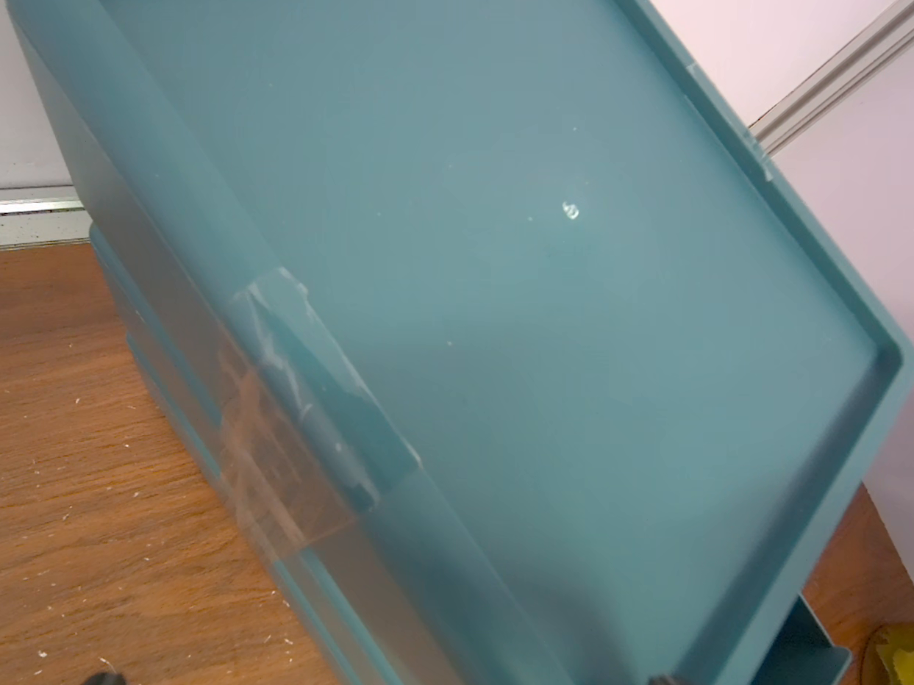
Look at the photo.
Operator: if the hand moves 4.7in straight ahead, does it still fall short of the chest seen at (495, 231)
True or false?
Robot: False.
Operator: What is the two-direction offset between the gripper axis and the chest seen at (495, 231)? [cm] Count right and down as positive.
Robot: [2.5, -6.5]
